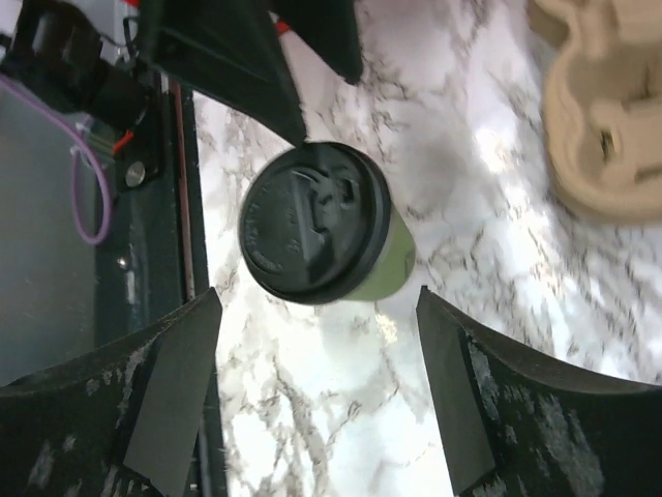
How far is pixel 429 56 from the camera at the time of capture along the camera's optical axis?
13.18 inches

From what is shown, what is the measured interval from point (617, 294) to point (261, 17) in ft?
0.811

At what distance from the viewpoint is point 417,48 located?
342mm

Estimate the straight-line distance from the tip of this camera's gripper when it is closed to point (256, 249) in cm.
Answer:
8.1

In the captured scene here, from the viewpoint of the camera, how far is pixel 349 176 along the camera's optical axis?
200mm

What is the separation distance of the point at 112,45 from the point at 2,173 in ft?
0.867

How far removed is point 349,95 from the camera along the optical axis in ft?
1.189

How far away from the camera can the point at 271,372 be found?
13.19 inches

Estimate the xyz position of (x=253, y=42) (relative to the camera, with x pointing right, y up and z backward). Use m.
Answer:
(-0.034, 0.087, -0.170)

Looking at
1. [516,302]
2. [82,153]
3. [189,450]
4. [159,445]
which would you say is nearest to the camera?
[159,445]

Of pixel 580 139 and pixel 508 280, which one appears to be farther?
pixel 508 280

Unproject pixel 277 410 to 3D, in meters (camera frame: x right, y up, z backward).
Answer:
(-0.045, -0.128, -0.325)

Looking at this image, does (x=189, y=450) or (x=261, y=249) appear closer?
(x=189, y=450)

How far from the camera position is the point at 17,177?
58.9cm

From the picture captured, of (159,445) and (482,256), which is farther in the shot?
(482,256)

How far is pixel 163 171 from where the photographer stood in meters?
0.450

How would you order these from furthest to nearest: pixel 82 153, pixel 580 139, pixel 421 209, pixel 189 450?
1. pixel 82 153
2. pixel 421 209
3. pixel 580 139
4. pixel 189 450

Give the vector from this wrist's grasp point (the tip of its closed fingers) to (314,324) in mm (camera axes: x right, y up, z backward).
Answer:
(-9, -40, -178)

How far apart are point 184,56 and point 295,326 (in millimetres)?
216

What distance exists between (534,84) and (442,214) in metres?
0.115

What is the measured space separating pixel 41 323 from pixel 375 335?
423mm

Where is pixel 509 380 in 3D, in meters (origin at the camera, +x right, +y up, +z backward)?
(0.032, -0.024, -0.074)

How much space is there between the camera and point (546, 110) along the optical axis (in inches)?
8.53

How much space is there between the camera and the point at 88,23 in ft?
1.278

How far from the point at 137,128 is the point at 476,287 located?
0.418 metres

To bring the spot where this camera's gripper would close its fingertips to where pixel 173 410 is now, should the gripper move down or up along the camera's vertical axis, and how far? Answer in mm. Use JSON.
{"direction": "down", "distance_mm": 23}

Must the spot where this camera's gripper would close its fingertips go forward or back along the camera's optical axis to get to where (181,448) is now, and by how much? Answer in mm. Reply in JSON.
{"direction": "back", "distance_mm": 36}
